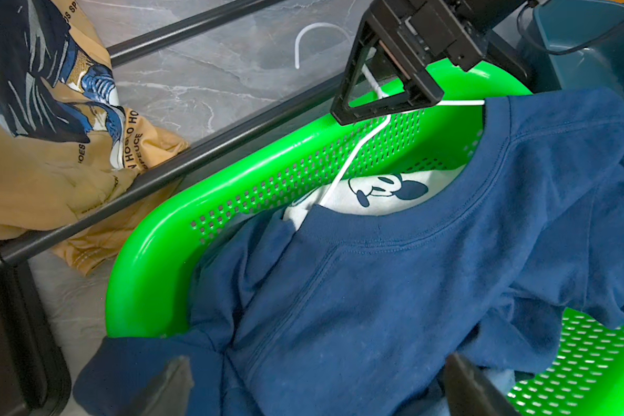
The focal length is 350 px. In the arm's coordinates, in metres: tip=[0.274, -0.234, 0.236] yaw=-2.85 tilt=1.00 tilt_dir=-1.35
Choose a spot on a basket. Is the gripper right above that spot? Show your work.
Basket: pixel (581, 399)
Where the gripper would land: (296, 386)
Gap right in the picture ≈ 0.181 m
Gap up in the picture ≈ -0.007 m
Picture right, in the arm's axes = (cos(yaw), sin(yaw)) = (cos(-2.85), sin(-2.85)) = (-0.958, -0.287)
Picture up, in the arm's axes = (-sin(yaw), cos(yaw)) = (0.287, -0.958)
Move = gap right × picture right + gap up × picture up = 0.181 × (-0.958, -0.287) + (-0.007) × (0.287, -0.958) = (-0.175, -0.045) m
New position = tip + move = (0.274, -0.234) + (-0.175, -0.045) = (0.099, -0.279) m
Length of the move = √((-0.175)² + (-0.045)²) = 0.181 m
Lined up (within 0.02 m)? 0.181 ≥ 0.02, so no
